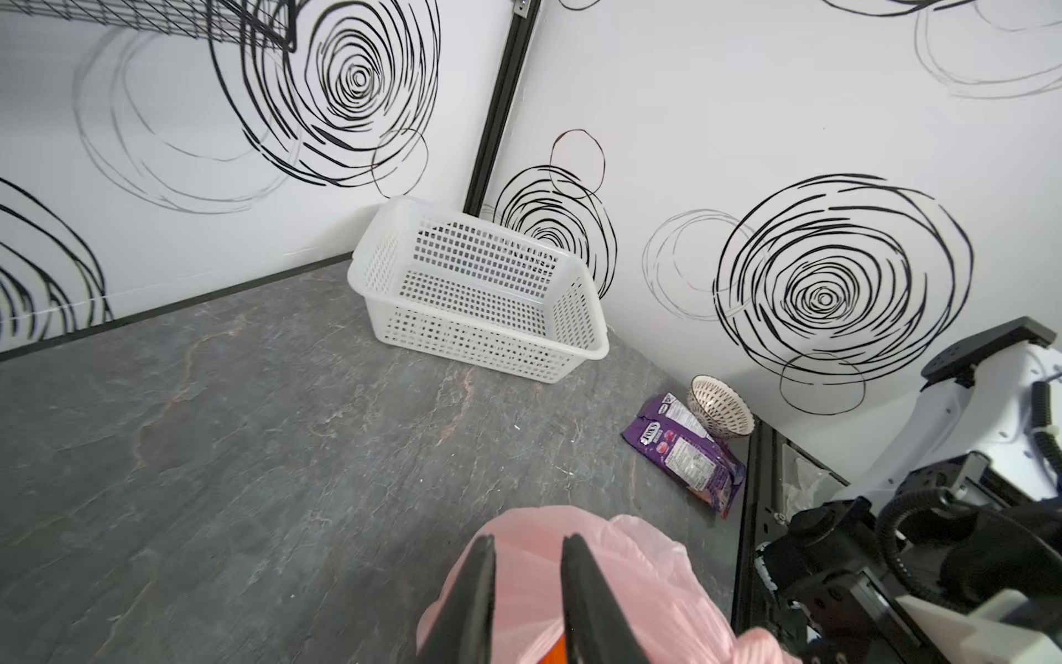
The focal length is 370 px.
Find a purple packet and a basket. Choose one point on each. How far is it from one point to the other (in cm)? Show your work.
Purple packet: pixel (665, 432), depth ≈ 56.2 cm
Basket: pixel (473, 294), depth ≈ 67.1 cm
Difference across the image ≈ 37.0 cm
Depth difference = 67.1 − 56.2 = 10.9 cm
Distance = √(difference across the image² + depth difference²) = √(37.0² + 10.9²) = 38.6 cm
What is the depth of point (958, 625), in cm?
19.3
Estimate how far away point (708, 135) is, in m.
0.602
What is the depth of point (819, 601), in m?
0.253
